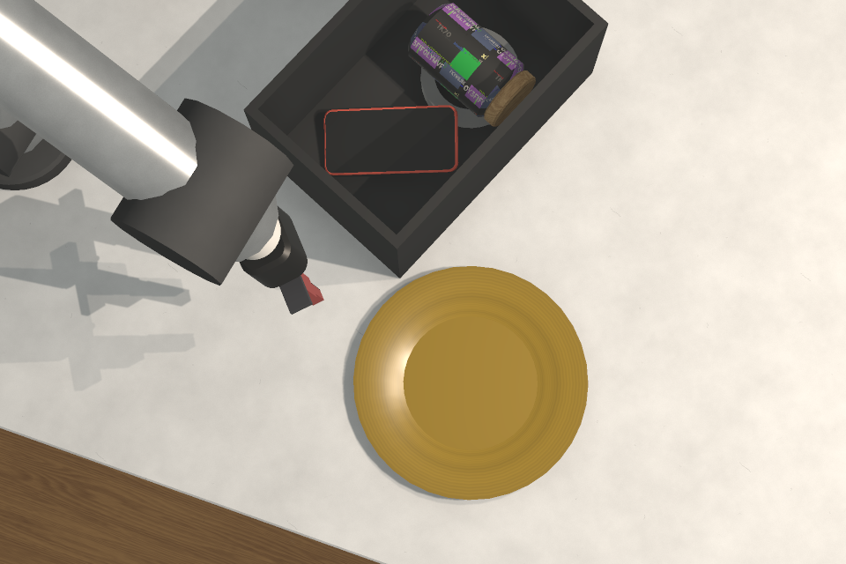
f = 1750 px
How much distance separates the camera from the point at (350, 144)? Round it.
1.8 m.

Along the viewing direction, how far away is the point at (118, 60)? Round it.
1.9 m.

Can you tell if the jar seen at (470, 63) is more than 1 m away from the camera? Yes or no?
Yes.

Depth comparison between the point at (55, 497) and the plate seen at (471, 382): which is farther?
The point at (55, 497).

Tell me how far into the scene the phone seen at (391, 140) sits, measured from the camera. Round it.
1.8 m.

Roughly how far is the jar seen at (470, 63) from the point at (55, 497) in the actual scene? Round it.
1.1 m.

